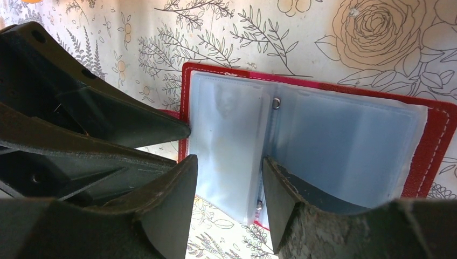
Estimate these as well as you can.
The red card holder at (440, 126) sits 10.1 centimeters from the camera.
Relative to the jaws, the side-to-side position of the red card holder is 9.3 centimeters right.
